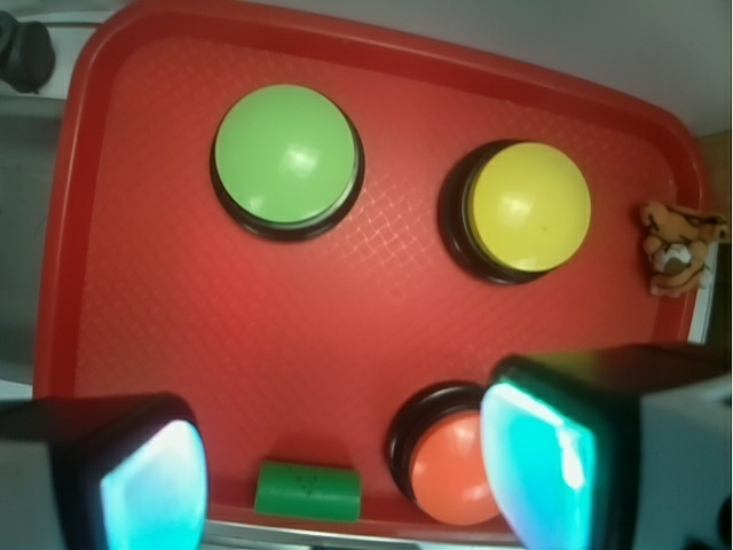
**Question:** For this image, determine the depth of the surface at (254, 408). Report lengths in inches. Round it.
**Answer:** about 9 inches

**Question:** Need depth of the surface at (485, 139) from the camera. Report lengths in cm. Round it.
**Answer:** about 23 centimetres

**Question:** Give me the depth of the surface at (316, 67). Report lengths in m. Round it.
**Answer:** about 0.22 metres

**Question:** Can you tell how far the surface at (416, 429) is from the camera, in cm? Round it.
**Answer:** about 22 centimetres

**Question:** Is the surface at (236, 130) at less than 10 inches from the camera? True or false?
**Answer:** true

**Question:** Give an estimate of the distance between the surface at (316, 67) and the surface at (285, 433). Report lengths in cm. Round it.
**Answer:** about 22 centimetres

